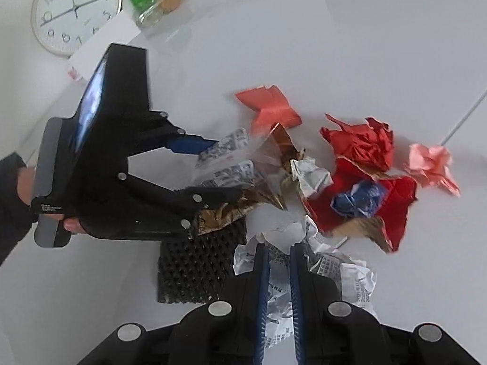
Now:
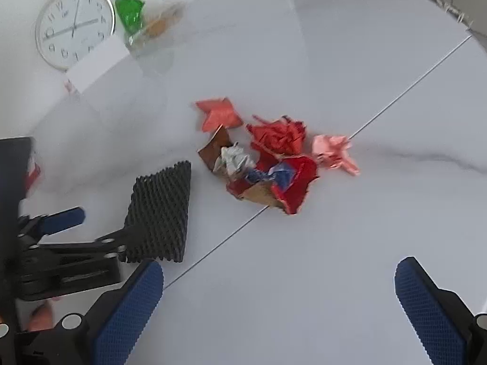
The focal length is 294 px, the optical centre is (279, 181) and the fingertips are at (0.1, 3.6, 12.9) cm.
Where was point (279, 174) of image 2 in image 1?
[376, 201]
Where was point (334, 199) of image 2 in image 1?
[434, 226]
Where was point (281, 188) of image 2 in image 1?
[380, 221]
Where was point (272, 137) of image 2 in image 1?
[359, 147]
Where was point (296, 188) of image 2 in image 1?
[394, 216]
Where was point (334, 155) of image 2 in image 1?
[431, 170]
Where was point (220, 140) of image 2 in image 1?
[278, 144]
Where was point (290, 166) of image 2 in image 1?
[384, 187]
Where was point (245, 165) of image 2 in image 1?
[324, 184]
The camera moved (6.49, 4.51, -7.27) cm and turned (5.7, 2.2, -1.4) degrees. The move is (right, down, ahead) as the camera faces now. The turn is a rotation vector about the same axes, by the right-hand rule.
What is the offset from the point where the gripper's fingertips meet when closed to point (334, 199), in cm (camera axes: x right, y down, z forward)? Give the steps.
In image 1: (434, 226)
Lens distortion: too large to triangulate
Estimated depth: about 29.5 cm
Right of the camera = (x - centre x) * depth / focal length = (334 - 279) * 29.5 / 294 = 5.5 cm
Down from the camera = (y - centre y) * depth / focal length = (199 - 181) * 29.5 / 294 = 1.8 cm
Offset = (right, down, depth) - fingertips = (5.5, 1.8, 29.5) - (0.1, 3.6, 12.9) = (5.4, -1.8, 16.6) cm
Between the fingers? no
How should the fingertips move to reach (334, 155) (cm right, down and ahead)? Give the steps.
In image 1: (431, 170)
Lens distortion: too large to triangulate
Estimated depth: about 31.1 cm
Right of the camera: about 6.0 cm
Down from the camera: about -2.8 cm
Offset = (right, down, depth) - fingertips = (6.0, -2.8, 31.1) - (0.1, 3.6, 12.9) = (5.9, -6.4, 18.2) cm
Between the fingers? no
